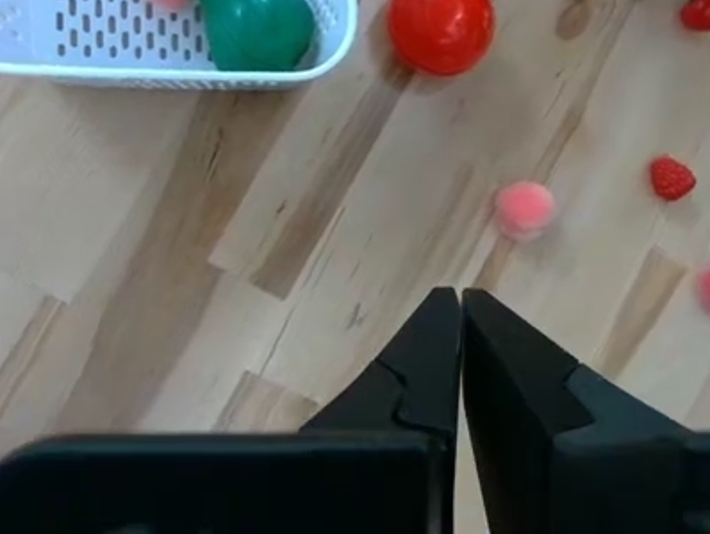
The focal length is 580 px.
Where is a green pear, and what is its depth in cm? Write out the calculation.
Pixel: (255, 15)
Endpoints: (202, 12), (311, 12)
Size in the image = 311 − 202 = 109 px
Actual size ≈ 4.8 cm
Depth = focal length × actual size ÷ size in the image = 580 × 4.8 ÷ 109 = 25.5 cm
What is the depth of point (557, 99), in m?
0.339
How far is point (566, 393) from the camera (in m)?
0.066
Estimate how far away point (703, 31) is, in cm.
36.4
